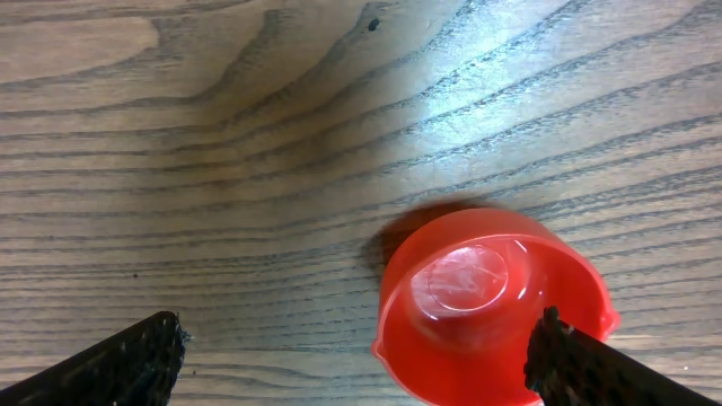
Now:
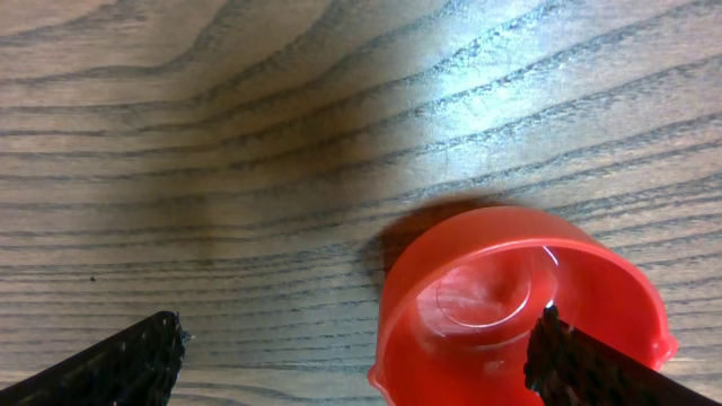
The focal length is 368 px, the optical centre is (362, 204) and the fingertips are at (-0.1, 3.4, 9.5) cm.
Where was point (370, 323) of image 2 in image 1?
[372, 310]
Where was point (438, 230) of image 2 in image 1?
[428, 228]
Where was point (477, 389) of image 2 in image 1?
[464, 365]
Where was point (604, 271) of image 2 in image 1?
[564, 263]
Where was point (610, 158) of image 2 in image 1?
[572, 165]
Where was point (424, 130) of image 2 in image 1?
[414, 145]
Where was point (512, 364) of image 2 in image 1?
[494, 342]
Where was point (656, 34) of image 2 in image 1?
[604, 63]
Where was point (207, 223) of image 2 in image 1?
[233, 226]
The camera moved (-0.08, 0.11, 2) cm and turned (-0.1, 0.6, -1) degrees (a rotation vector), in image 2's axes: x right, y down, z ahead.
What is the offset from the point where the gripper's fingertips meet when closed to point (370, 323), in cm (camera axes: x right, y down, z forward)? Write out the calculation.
Same point in image 1: (372, 310)
Lens distortion: small
With the camera's turn undone = (372, 310) rotated by (0.1, -0.6, 1) degrees = (366, 309)
Parallax in y = 309 - 323 = -14 px
Pixels from centre = 309 - 204 = 105 px
Depth = (focal length * move down - pixels from centre * move ahead) / parallax = (368 * 0.11 - 105 * 2) / (-14) = (40.48 - 210) / (-14) = -169.52 / (-14) = 12.1 cm
Right of the camera = (x - centre x) * depth / focal length = (370 - 362) * 12.1 / 368 = 0.3 cm
Down from the camera = (y - centre y) * depth / focal length = (323 - 204) * 12.1 / 368 = 3.9 cm
From the fingertips = (right, down, depth) - fingertips = (0.3, 3.9, 12.1) - (-0.1, 3.4, 9.5) = (0.4, 0.5, 2.6) cm
Would the fingertips close on that exact spot? no
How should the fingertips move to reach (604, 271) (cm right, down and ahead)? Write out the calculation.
Same point in image 1: (564, 263)
Lens distortion: small
With the camera's turn undone = (564, 263) rotated by (0.1, -0.6, 1) degrees = (558, 265)
Parallax in x = 558 - 604 = -46 px
Pixels from centre = 558 - 362 = 196 px
Depth = (focal length * move right - pixels from centre * move ahead) / parallax = (368 * (-0.08) - 196 * 2) / (-46) = (-29.44 - 392) / (-46) = -421.44 / (-46) = 9.2 cm
Right of the camera = (x - centre x) * depth / focal length = (604 - 362) * 9.2 / 368 = 6.0 cm
Down from the camera = (y - centre y) * depth / focal length = (271 - 204) * 9.2 / 368 = 1.7 cm
From the fingertips = (right, down, depth) - fingertips = (6.0, 1.7, 9.2) - (-0.1, 3.4, 9.5) = (6.1, -1.7, -0.3) cm
Would the fingertips close on that exact spot? no
